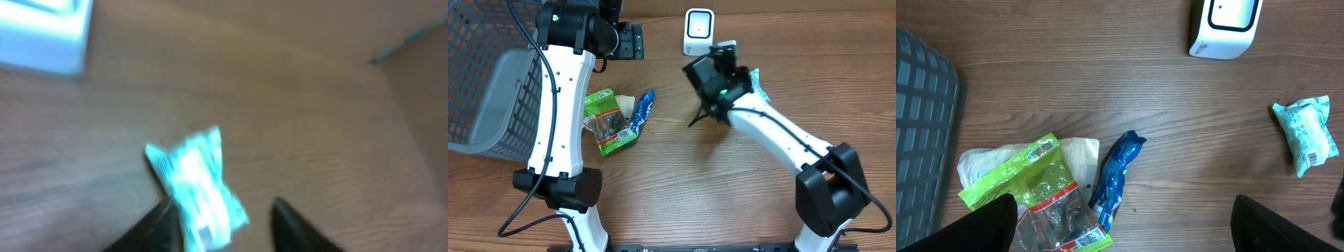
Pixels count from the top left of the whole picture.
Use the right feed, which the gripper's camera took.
the green packet seen at column 1029, row 178 depth from viewpoint ... 31.6 centimetres
the pale packet seen at column 1080, row 155 left-right relation to gripper ... Left
TCP to the teal packet seen at column 1307, row 134 along tool axis ... 25.4 centimetres
the green packet seen at column 1029, row 178 horizontal side vs hand ... Left
